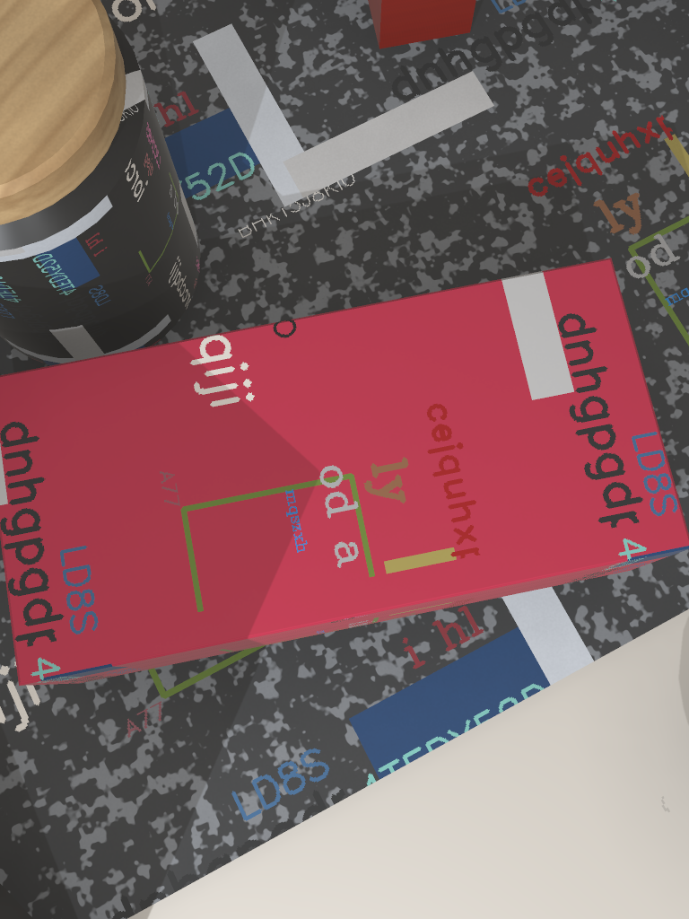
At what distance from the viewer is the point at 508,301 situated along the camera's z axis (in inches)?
10.82

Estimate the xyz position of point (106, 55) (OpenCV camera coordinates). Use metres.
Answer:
(-0.056, -0.095, 0.228)

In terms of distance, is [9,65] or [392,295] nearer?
[9,65]

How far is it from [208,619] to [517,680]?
112 millimetres

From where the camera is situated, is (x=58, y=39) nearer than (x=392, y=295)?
Yes

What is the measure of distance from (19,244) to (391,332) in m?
0.101

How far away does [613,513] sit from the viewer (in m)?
0.262

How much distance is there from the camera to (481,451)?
265 mm

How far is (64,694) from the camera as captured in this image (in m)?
0.312

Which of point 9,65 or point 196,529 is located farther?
point 196,529

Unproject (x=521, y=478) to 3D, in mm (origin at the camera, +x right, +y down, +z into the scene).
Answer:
(48, 5, 264)

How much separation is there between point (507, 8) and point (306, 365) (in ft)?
0.614

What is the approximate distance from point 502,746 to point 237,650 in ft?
0.298

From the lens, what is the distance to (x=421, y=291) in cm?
34.2

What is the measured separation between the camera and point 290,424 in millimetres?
267

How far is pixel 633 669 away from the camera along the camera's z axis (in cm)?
31.5

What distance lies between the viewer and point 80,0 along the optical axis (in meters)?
0.230

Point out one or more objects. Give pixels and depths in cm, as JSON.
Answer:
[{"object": "box", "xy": [327, 474], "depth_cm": 26.4}]
